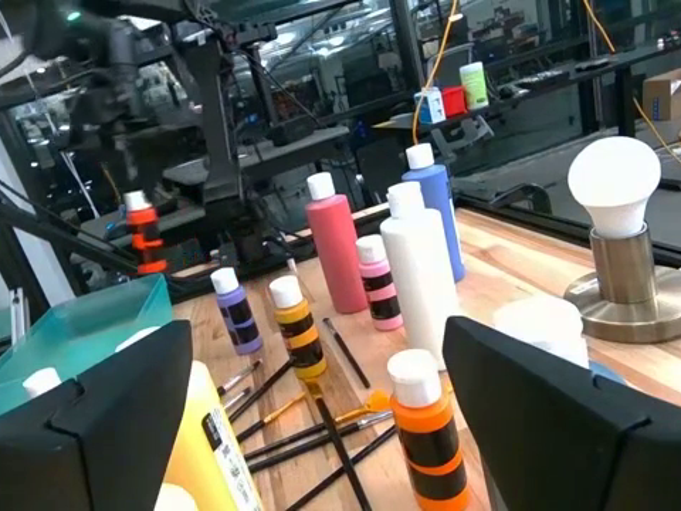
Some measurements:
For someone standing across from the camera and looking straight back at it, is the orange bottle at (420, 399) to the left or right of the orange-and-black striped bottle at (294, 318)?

left

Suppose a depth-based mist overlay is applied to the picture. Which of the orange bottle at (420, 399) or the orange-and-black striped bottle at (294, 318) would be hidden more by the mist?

the orange-and-black striped bottle

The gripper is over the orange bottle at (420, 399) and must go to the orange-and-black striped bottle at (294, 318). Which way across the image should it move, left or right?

left

